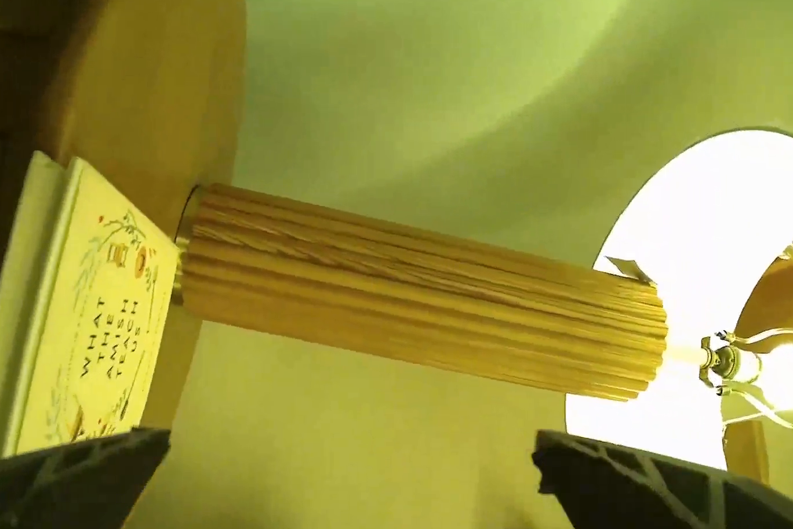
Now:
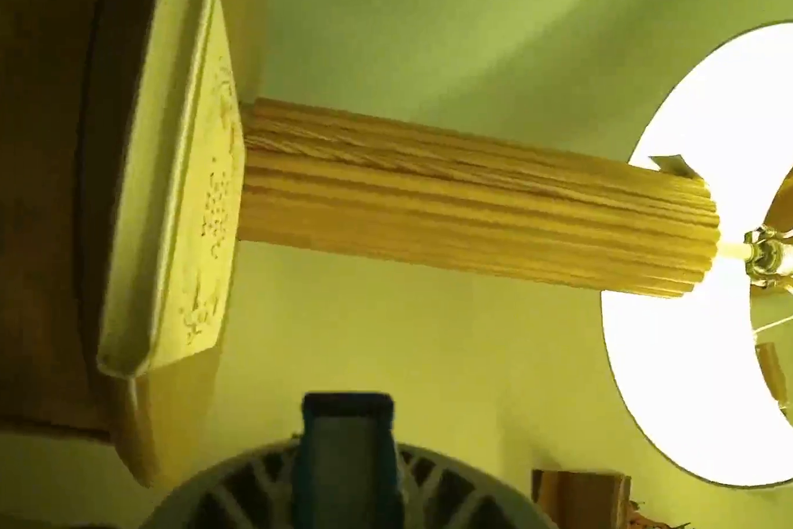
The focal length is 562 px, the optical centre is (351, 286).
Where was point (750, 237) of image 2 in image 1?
[707, 342]
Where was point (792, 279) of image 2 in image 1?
[751, 386]
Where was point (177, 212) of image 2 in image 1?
[30, 379]
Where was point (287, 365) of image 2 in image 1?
[273, 409]
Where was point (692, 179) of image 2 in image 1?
[645, 286]
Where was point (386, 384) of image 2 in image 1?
[364, 436]
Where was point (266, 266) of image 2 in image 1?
hidden
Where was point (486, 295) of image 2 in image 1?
hidden
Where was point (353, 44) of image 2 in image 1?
[341, 111]
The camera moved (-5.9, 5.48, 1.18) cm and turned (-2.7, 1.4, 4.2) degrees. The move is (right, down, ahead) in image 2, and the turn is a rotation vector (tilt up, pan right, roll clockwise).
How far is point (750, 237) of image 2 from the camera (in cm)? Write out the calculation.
Match in image 1: (707, 342)
Lens distortion: too large to triangulate
Depth: about 53.4 cm
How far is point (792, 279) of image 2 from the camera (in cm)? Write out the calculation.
Match in image 1: (751, 386)
Lens distortion: too large to triangulate
Depth: about 54.4 cm
